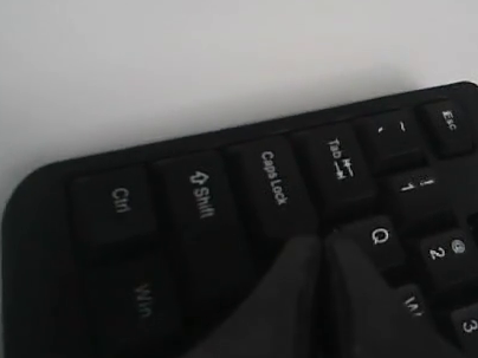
lateral correction for the keyboard at (120, 199) ... left 47 millimetres
TCP to the keyboard at (120, 199) along tool axis ... 25 millimetres
